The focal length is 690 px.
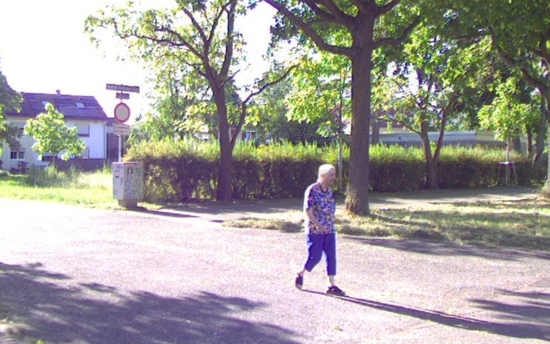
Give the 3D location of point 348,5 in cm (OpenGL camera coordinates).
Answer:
(160, 364, -1617)

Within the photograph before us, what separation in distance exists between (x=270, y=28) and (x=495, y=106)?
2387 centimetres

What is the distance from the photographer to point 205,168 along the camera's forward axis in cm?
2242

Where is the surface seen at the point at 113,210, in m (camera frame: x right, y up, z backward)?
(-4.23, -0.97, -17.66)

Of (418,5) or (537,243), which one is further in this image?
(418,5)

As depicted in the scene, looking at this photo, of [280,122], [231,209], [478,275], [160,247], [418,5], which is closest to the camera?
[478,275]

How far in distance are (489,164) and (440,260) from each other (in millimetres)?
28433

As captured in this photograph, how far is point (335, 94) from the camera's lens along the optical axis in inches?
1046

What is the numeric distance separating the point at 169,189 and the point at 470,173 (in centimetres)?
1921

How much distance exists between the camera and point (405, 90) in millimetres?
31377

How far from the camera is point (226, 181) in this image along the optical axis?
22.9 meters

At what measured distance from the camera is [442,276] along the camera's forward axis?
31.8ft

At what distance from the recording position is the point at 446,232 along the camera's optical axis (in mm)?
13706

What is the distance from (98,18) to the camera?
66.7 feet

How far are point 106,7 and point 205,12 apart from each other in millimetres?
4674

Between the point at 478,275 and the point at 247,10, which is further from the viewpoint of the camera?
the point at 247,10

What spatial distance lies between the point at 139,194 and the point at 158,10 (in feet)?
20.6

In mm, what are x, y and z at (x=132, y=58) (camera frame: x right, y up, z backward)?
(-4699, 3609, -22298)

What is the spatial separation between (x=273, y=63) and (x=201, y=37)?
3.40 meters

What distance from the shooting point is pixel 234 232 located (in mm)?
13619

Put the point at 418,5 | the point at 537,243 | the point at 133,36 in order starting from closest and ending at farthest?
the point at 537,243
the point at 418,5
the point at 133,36

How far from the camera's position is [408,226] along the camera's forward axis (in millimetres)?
14027

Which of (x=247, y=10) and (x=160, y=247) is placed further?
(x=247, y=10)
